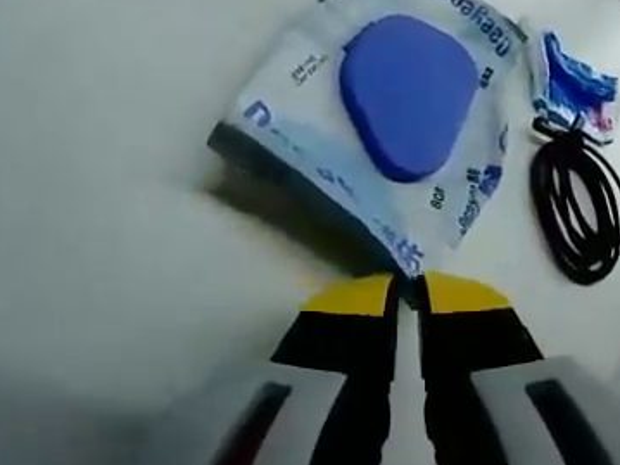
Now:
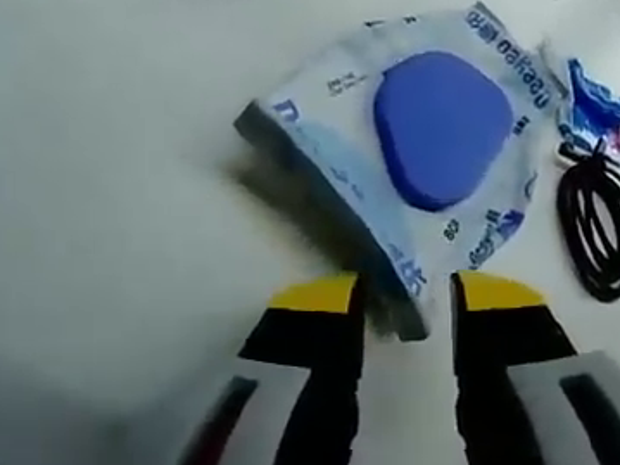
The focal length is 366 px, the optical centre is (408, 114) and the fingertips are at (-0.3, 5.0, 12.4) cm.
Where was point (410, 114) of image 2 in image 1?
[377, 88]
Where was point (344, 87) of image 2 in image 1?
[308, 74]
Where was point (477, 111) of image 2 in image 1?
[442, 72]
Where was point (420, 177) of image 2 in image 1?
[397, 150]
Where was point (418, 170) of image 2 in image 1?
[394, 143]
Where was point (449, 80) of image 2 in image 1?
[411, 44]
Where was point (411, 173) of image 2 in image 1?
[388, 147]
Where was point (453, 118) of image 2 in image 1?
[420, 86]
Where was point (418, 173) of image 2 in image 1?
[395, 146]
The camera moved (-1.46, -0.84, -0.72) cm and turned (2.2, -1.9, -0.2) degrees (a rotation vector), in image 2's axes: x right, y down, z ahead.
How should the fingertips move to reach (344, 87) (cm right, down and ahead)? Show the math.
Same point in image 1: (308, 74)
Lens distortion: too large to triangulate
Depth: about 17.2 cm
Right of the camera = (x - centre x) * depth / focal length = (344 - 408) * 17.2 / 366 = -3.0 cm
Down from the camera = (y - centre y) * depth / focal length = (87 - 114) * 17.2 / 366 = -1.3 cm
From the fingertips = (right, down, depth) - fingertips = (-3.0, -1.3, 17.2) - (-0.3, 5.0, 12.4) = (-2.7, -6.3, 4.8) cm
If I closed now, would that point be between the fingertips? no
